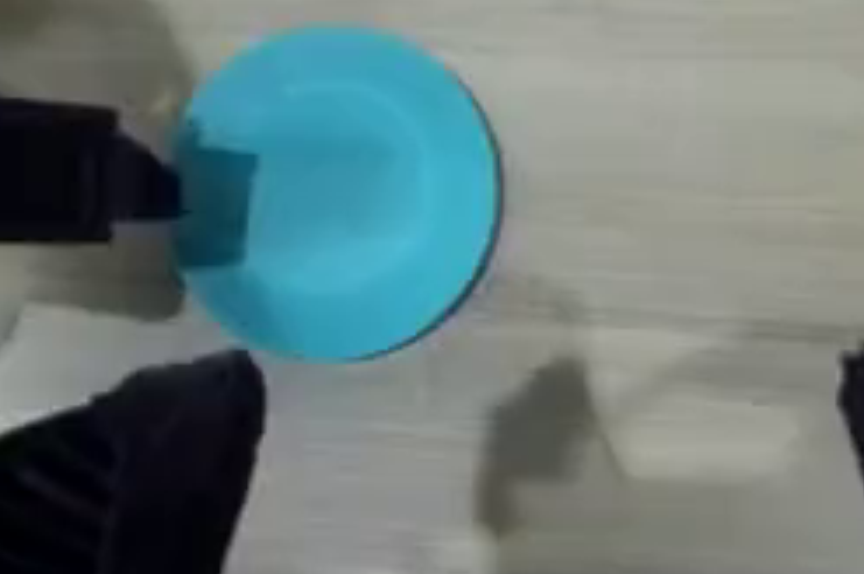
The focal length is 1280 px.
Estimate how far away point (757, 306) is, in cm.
42.6
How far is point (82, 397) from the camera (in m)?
0.439
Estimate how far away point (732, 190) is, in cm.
43.0
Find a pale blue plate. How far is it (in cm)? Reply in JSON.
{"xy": [337, 152], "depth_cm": 43.6}
